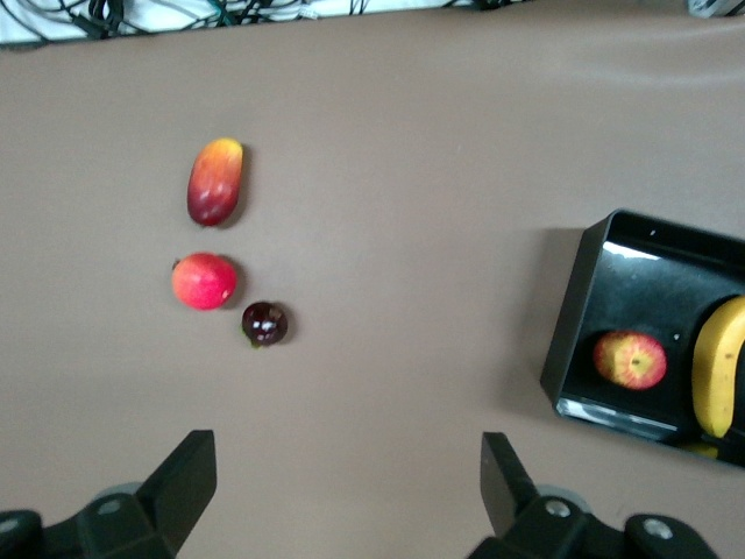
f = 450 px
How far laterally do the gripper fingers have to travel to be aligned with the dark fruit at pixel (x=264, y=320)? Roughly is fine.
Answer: 13 cm left
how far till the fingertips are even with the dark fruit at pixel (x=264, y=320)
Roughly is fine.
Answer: ~42 cm
